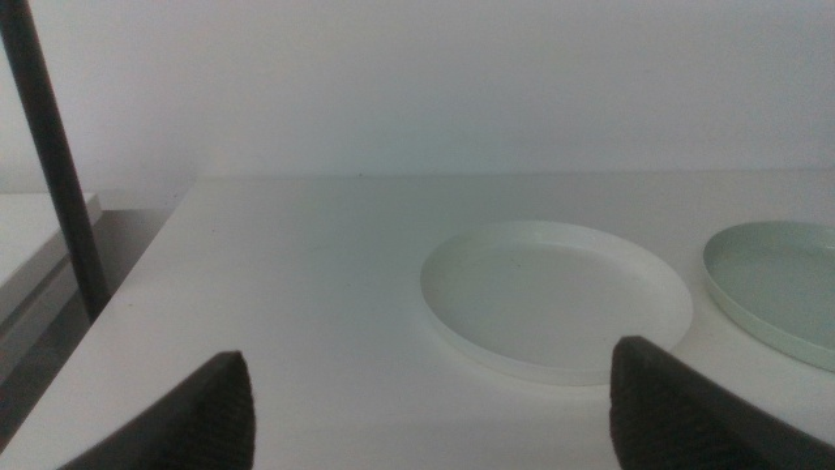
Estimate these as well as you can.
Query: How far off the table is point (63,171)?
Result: about 9.3cm
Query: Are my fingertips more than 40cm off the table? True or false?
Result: false
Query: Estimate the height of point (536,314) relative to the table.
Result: about 0.0cm
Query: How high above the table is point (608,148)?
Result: about 2.9cm
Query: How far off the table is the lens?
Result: about 23.9cm
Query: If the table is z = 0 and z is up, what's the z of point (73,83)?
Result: about 10.2cm
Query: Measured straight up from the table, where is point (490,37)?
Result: about 14.3cm
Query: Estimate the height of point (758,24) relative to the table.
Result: about 15.4cm
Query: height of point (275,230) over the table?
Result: about 0.0cm
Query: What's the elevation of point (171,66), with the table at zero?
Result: about 11.7cm
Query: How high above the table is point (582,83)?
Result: about 9.8cm
